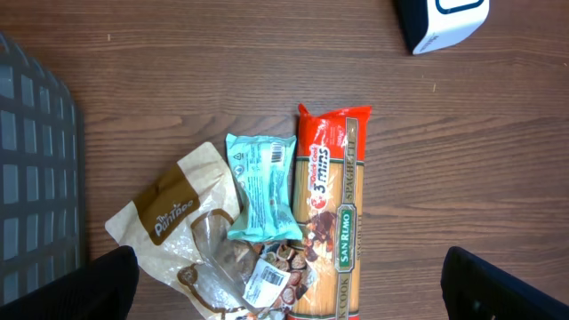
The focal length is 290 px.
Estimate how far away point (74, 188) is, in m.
0.291
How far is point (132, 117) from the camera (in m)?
0.343
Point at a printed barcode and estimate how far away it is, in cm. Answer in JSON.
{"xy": [271, 276], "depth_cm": 30.9}
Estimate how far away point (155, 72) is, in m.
0.350
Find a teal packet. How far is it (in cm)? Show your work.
Location: (260, 155)
Edge pixels: (263, 136), (265, 241)
Apparent span = √((265 − 263)² + (241 − 136)²) = 105 px
Actual span ≈ 12.3 cm
Depth = focal length × actual span / apparent span = 290 × 12.3 / 105 = 34.0 cm
